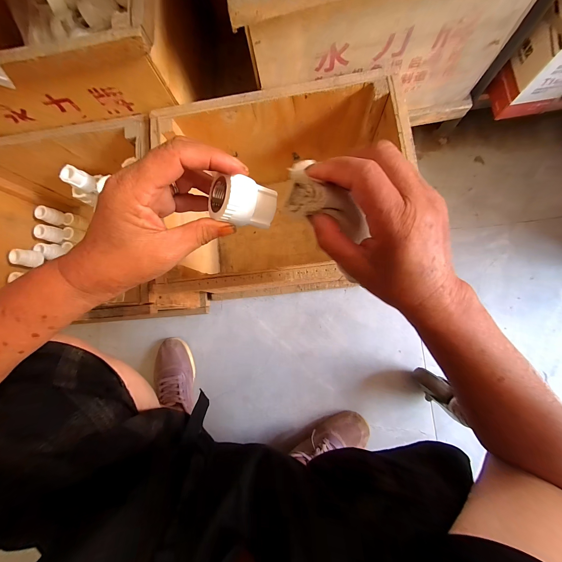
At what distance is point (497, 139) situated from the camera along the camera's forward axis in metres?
0.586

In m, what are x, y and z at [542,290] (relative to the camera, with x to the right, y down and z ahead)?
(0.605, 0.022, 0.574)

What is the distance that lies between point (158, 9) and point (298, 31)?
205mm

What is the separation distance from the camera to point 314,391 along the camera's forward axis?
0.596m

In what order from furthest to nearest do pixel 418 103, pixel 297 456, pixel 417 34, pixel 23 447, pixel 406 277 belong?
pixel 297 456 → pixel 418 103 → pixel 417 34 → pixel 23 447 → pixel 406 277

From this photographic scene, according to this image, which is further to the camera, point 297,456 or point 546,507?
point 297,456

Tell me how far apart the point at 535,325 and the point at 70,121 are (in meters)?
1.071

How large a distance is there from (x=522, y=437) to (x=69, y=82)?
0.689 meters

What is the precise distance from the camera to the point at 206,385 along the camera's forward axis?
2.061ft

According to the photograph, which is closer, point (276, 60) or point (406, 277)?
point (406, 277)

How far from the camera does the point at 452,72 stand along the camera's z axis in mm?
406

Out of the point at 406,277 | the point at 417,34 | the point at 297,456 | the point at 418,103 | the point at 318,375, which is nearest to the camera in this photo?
the point at 406,277

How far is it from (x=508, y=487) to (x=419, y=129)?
2.269ft

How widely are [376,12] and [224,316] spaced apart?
607 millimetres

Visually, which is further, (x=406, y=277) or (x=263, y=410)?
(x=263, y=410)

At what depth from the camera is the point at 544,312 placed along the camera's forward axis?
0.579 meters

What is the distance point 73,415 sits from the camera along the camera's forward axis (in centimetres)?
24.1

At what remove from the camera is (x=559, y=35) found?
13.75 inches

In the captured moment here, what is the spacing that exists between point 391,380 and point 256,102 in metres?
0.618

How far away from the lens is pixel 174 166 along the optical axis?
15.9 cm

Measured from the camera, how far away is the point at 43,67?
13.28 inches

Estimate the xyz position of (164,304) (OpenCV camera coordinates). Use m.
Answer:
(-0.216, 0.043, 0.460)

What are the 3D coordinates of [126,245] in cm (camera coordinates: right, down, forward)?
(-10.4, -2.4, 16.8)
